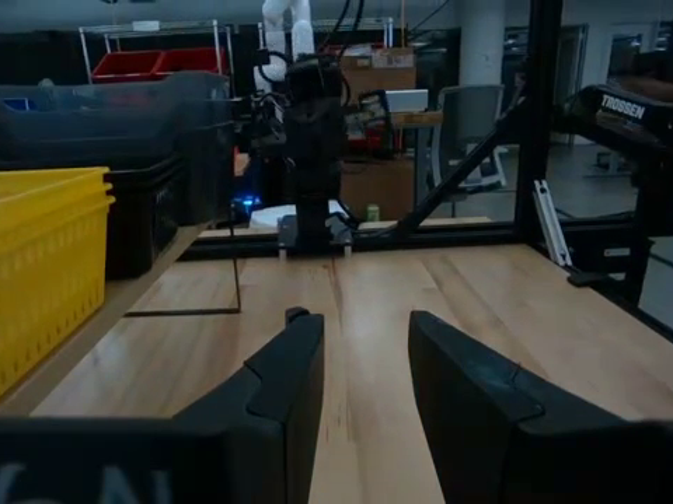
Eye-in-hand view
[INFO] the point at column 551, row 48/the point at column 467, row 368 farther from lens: The point at column 551, row 48
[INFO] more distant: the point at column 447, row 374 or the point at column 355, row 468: The point at column 355, row 468
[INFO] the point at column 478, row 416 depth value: 7.0 centimeters
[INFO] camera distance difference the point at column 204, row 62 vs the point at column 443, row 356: 450.8 centimeters
